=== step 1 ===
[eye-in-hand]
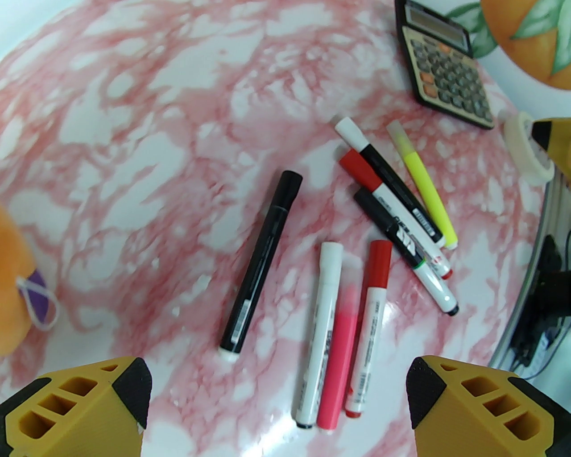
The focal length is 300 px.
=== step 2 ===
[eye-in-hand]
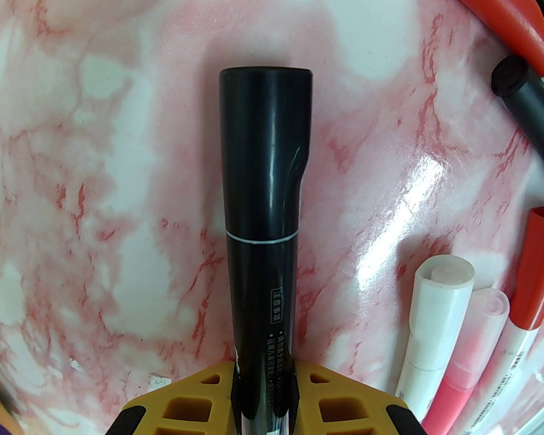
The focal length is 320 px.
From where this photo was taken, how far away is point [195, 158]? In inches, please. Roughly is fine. About 3 inches.
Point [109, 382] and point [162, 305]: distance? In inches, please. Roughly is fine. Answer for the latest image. About 2 inches.
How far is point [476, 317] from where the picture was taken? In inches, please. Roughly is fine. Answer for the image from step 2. About 3 inches.
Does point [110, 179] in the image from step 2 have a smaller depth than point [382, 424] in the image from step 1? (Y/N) Y.
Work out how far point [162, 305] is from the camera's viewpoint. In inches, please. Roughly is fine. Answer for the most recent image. About 3 inches.
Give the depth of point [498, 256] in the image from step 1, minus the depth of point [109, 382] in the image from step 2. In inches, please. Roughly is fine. 7 inches.
